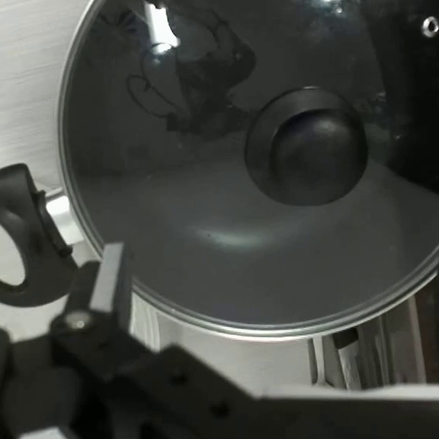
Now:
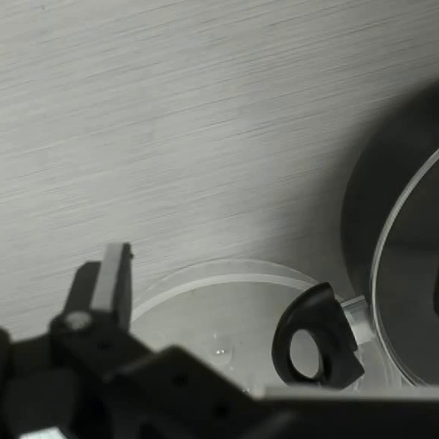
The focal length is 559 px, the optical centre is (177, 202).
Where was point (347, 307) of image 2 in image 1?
[50, 198]
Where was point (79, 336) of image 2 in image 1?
on the gripper
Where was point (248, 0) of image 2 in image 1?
out of view
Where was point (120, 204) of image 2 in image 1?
out of view
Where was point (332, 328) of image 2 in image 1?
[29, 219]
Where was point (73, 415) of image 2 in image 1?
on the gripper
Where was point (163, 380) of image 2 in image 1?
on the gripper
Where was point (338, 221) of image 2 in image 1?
hidden
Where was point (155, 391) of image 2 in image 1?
on the gripper
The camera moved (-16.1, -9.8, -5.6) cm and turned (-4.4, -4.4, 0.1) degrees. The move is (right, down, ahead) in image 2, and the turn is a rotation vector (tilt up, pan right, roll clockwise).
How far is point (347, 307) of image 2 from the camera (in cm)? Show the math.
Same point in image 1: (50, 198)
Lens distortion: small
Without the rotation = (50, 198) rotated by (4.4, 4.4, -0.1) degrees = (94, 155)
Disparity in x = 94 - 347 = -253 px
Pixels from centre = 94 - 177 = -83 px
Depth = (focal length * move right - pixels from centre * move ahead) / disparity = (559 * (-16.1) - (-83) * (-5.6)) / (-253) = (-8999.9 - 464.8) / (-253) = -9464.7 / (-253) = 37.4 cm
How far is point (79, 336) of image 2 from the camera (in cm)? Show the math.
Same point in image 1: it moves with the camera, so can't triangulate
Depth by eye: about 11.1 cm
